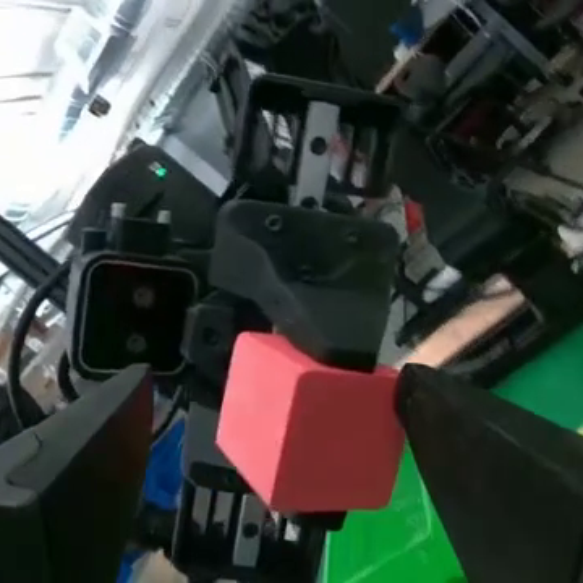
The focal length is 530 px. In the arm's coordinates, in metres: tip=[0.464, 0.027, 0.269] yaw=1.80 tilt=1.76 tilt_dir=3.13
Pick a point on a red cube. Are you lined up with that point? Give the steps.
Red cube: at (308, 417)
Going straight down, the gripper lands at: (277, 384)
Gap right in the picture ≈ 0.000 m
Gap up in the picture ≈ -0.006 m
Picture right, in the arm's axes = (cos(yaw), sin(yaw)) = (cos(1.80), sin(1.80)) = (-0.227, 0.974)
Picture up, in the arm's axes = (-sin(yaw), cos(yaw)) = (-0.974, -0.227)
Move = gap right · picture right + gap up · picture up = 0.000 · (-0.227, 0.974) + (-0.006) · (-0.974, -0.227) = (0.006, 0.001) m
New position = tip + move = (0.464, 0.027) + (0.006, 0.001) = (0.470, 0.028) m
Distance to move = √(0.006² + 0.001²) = 0.006 m
Lined up (within 0.02 m)? 0.006 < 0.02, so yes
